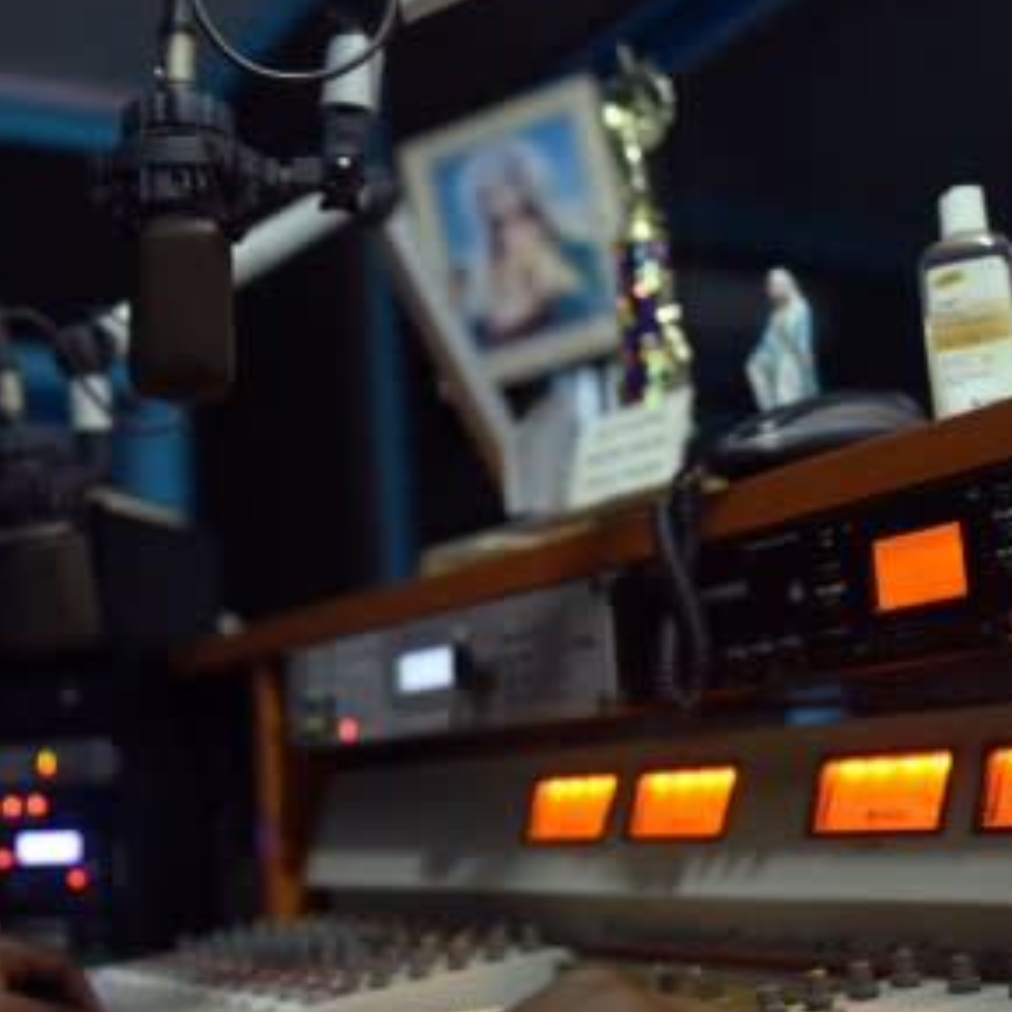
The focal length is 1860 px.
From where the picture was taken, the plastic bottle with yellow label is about 44.1 inches away.
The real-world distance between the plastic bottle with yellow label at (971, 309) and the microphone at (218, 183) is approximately 18.0 inches.
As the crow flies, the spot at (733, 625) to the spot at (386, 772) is 22.3 inches.
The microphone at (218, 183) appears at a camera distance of 42.1 inches.
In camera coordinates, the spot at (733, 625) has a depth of 43.6 inches.
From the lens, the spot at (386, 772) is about 63.8 inches away.
